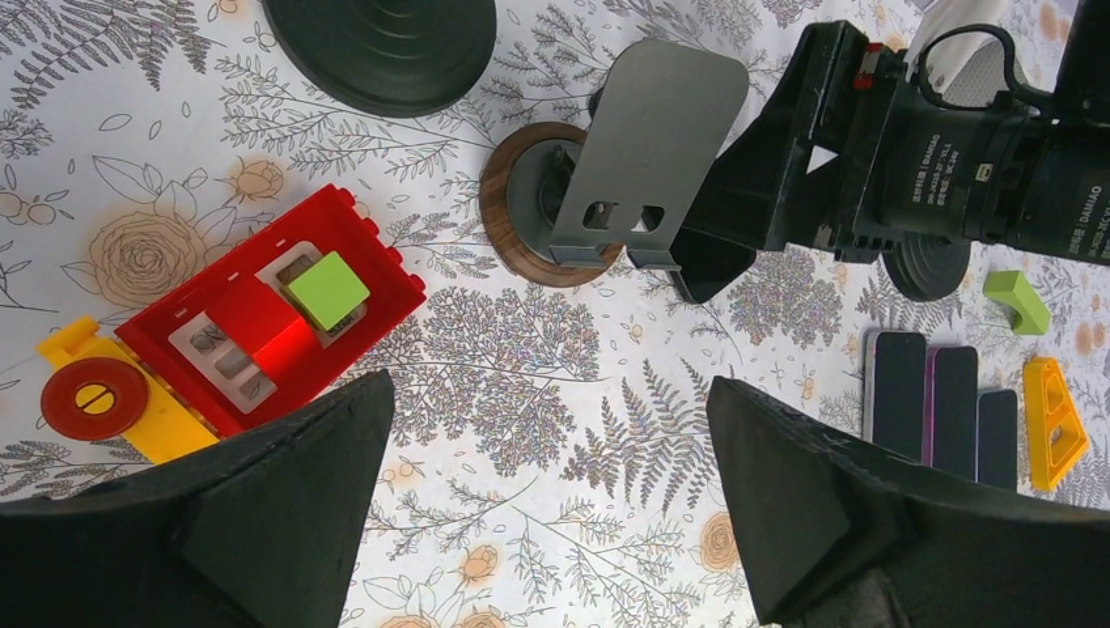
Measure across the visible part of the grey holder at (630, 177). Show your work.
True span: about 9.9 cm
Edge pixels: (575, 267), (664, 42)
Span in pixels = sqrt((664 - 575)^2 + (267 - 42)^2) = 242 px
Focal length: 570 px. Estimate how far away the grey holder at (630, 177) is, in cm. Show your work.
Depth = focal length * true span / span in pixels = 570 * 9.9 / 242 = 23.3 cm
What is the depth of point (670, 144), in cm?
24.3
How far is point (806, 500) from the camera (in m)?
0.09
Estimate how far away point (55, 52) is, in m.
0.22
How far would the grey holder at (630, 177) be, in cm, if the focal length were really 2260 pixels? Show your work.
Depth = focal length * true span / span in pixels = 2260 * 9.9 / 242 = 92.5 cm
